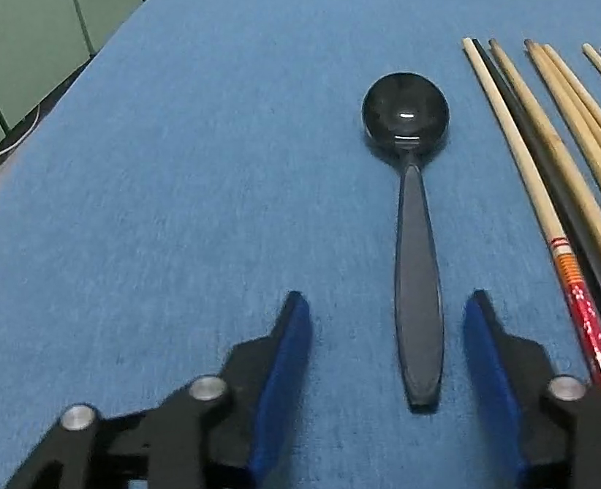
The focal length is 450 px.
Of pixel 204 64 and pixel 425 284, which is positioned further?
pixel 204 64

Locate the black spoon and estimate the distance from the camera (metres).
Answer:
(413,230), 0.139 metres

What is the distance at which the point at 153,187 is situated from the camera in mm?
186

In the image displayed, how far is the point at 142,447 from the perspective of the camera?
0.074 metres

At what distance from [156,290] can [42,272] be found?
60mm

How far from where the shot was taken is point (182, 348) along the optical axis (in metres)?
0.134

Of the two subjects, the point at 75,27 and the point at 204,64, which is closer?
the point at 204,64

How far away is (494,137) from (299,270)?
10.1cm

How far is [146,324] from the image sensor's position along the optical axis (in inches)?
5.57

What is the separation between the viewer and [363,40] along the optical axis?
24.5cm

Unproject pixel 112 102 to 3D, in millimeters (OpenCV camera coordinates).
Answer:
(-116, -80, 245)

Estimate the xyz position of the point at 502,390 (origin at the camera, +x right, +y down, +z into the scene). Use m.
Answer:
(0.038, 0.030, 0.079)

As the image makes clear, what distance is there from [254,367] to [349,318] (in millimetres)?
45

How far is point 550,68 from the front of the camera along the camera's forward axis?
19.2 centimetres

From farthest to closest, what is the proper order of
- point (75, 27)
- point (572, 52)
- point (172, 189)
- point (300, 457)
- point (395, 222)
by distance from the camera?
point (75, 27)
point (572, 52)
point (172, 189)
point (395, 222)
point (300, 457)

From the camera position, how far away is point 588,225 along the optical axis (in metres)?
0.130

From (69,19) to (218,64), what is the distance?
1529mm

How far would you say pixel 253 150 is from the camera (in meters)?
0.190
